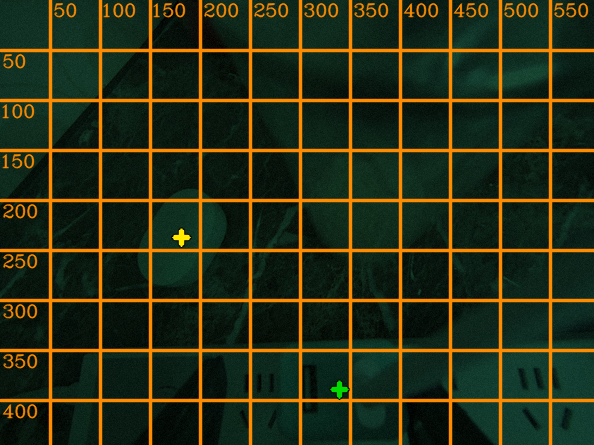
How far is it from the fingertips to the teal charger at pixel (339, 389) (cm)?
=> 1.4
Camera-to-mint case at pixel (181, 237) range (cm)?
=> 16.6
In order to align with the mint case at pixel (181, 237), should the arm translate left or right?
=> left
